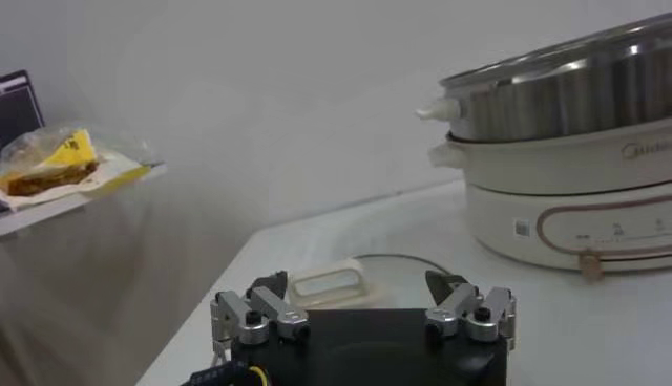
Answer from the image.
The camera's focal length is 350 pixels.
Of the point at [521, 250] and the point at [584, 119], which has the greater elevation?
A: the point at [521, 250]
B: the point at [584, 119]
B: the point at [584, 119]
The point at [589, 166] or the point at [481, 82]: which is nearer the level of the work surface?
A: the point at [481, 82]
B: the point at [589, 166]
B: the point at [589, 166]
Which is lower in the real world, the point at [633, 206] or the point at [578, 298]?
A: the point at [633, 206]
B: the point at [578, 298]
B: the point at [578, 298]
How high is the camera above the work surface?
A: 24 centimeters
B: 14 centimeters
A: 24 centimeters
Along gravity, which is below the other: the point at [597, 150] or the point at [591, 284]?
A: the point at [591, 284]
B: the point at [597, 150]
A: the point at [591, 284]
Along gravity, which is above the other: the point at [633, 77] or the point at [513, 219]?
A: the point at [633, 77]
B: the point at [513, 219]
A: the point at [633, 77]
